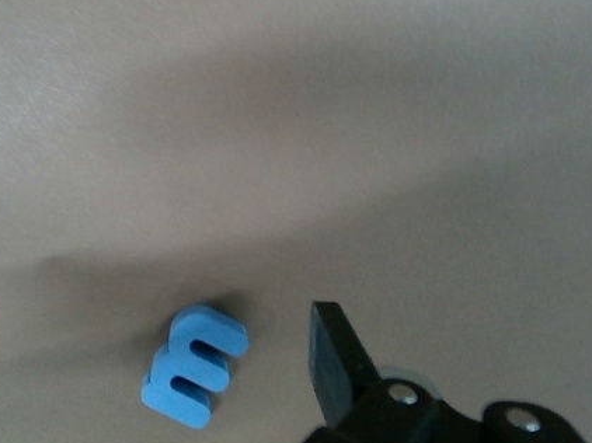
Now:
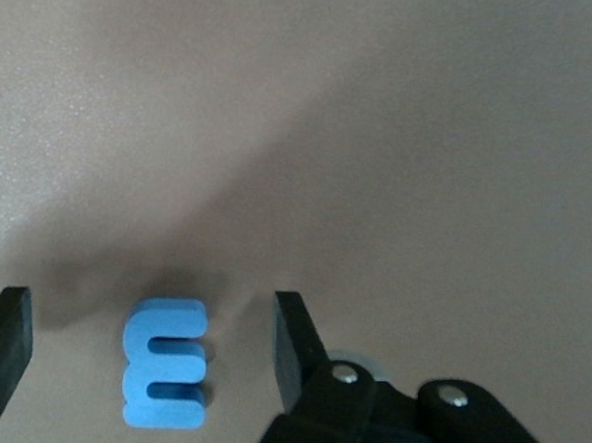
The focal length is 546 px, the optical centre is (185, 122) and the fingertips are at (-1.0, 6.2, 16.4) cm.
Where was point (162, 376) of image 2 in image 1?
[188, 374]
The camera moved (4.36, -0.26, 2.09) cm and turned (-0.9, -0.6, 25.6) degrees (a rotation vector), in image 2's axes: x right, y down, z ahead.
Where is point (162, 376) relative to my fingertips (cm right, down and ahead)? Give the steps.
Same point in image 1: (188, 374)
Lens distortion: small
Without the rotation = (188, 374) rotated by (0.9, 0.6, -25.6) degrees = (300, 337)
Parallax in x = 300 - 162 = 138 px
Pixels from centre = 300 - 185 = 115 px
Depth = (focal length * move right - pixels from centre * move ahead) / parallax = (546 * 4.36 - 115 * 2.09) / 138 = (2380.56 - 240.35) / 138 = 2140.21 / 138 = 15.5 cm
Right of the camera = (x - centre x) * depth / focal length = (162 - 185) * 15.5 / 546 = -0.7 cm
Down from the camera = (y - centre y) * depth / focal length = (376 - 122) * 15.5 / 546 = 7.2 cm
From the fingertips = (right, down, depth) - fingertips = (-0.7, 7.2, 15.5) - (-1.0, 6.2, 16.4) = (0.3, 1.0, -0.9) cm
Between the fingers? yes
